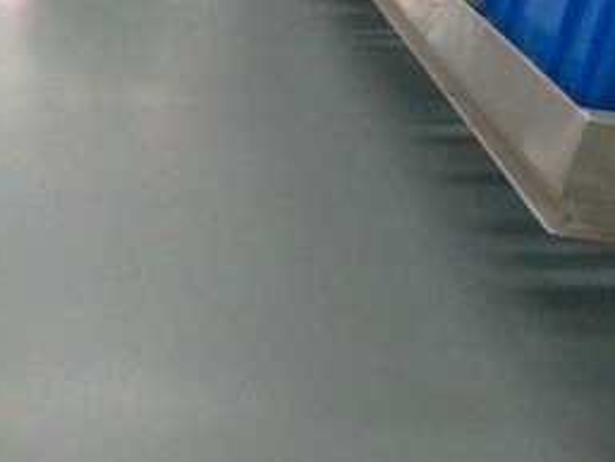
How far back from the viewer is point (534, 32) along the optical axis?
983 millimetres

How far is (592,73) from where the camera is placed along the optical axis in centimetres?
86.8

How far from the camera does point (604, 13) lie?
84.9cm

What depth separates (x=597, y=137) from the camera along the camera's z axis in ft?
2.65

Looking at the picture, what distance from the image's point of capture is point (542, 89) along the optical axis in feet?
2.91
